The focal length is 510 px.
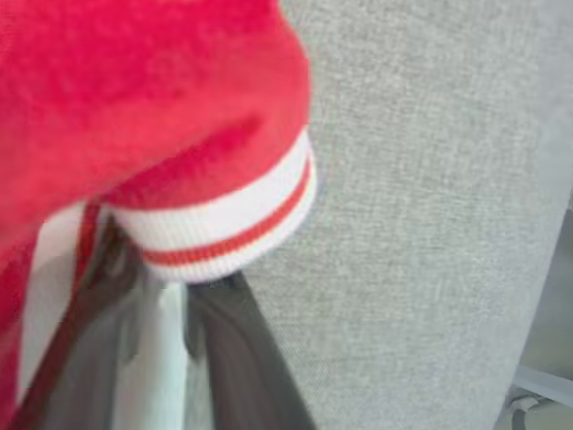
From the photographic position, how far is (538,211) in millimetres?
212

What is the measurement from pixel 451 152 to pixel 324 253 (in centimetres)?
5.2

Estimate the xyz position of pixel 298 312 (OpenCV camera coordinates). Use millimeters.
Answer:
(3, 25, 142)

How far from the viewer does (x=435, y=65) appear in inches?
5.83

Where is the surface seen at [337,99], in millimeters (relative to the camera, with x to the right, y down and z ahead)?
(12, -28, 127)

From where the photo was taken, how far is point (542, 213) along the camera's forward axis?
0.22 meters

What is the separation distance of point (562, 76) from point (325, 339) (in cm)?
12.5

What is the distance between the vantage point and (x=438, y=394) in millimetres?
206

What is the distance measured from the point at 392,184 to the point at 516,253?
81mm

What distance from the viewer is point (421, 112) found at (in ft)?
0.49

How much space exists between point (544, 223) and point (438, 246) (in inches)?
2.64

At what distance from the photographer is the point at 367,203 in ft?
0.48

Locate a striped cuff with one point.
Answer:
(225, 228)

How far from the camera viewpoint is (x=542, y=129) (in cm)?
19.7

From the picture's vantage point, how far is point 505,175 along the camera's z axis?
188 millimetres
